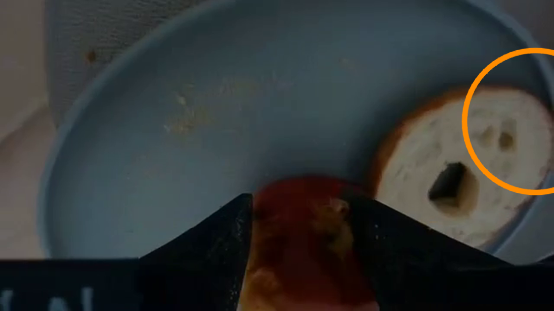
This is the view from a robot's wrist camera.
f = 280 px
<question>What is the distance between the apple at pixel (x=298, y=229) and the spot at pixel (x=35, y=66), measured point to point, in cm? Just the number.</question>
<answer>11.4</answer>
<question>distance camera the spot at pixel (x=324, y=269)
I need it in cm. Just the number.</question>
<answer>9.5</answer>
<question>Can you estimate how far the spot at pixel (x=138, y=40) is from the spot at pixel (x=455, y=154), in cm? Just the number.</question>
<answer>14.2</answer>
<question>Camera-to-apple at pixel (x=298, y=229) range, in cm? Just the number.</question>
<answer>10.5</answer>
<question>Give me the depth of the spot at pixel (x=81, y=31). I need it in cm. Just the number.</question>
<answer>9.7</answer>
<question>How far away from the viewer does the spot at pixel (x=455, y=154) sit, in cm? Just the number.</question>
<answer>12.9</answer>
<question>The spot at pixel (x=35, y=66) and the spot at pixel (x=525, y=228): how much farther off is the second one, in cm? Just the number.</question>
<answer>11.7</answer>
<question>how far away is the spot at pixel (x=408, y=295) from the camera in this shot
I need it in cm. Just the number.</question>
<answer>6.7</answer>
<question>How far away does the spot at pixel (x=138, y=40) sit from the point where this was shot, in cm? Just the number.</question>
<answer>10.0</answer>
